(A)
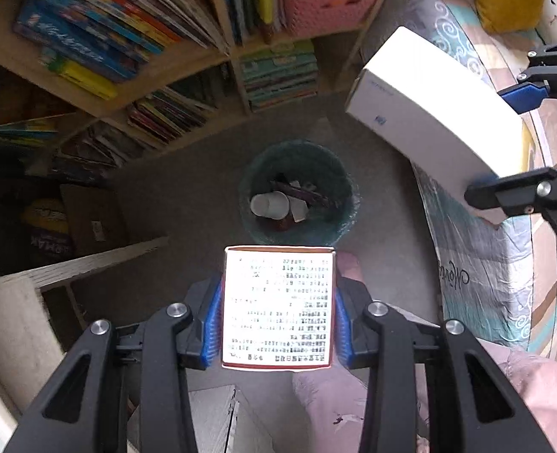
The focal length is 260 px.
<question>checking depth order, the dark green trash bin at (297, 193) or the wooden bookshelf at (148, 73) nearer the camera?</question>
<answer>The wooden bookshelf</answer>
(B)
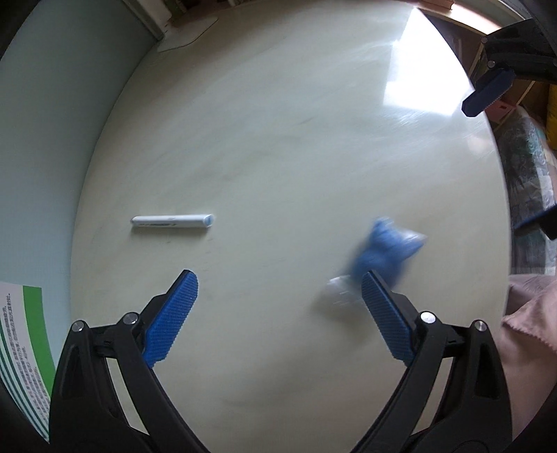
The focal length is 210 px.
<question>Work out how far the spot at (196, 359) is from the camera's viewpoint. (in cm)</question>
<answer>17.6 centimeters</answer>
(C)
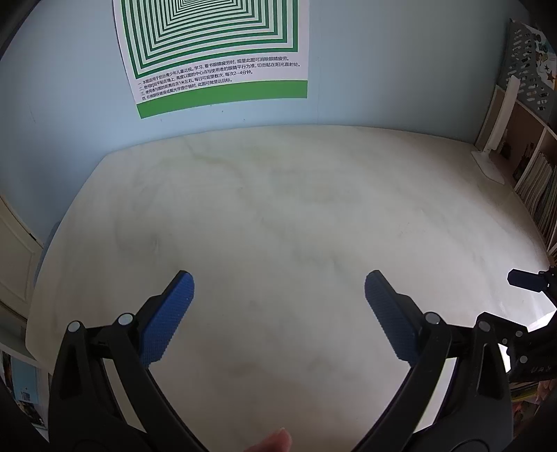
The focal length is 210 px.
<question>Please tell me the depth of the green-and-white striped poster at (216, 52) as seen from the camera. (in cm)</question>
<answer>37.7 centimeters</answer>
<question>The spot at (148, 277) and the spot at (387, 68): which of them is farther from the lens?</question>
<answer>The spot at (387, 68)</answer>
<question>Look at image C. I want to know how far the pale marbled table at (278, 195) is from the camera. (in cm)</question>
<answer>36.8 centimeters</answer>
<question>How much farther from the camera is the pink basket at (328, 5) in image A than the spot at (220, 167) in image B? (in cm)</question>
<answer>9.3 centimeters</answer>
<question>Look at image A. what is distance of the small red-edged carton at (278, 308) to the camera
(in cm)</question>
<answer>8.9 centimeters</answer>
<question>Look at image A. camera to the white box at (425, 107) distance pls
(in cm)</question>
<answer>8.9 centimeters</answer>
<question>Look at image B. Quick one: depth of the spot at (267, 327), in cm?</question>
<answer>16.7 centimeters</answer>
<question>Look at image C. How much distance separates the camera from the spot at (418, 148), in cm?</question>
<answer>47.4 centimeters</answer>
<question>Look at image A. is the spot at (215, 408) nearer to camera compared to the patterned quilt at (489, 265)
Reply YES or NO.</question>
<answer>NO</answer>
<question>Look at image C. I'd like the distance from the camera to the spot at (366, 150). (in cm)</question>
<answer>45.4 centimeters</answer>
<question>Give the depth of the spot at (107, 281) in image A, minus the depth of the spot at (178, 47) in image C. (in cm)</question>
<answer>42.6 centimeters</answer>
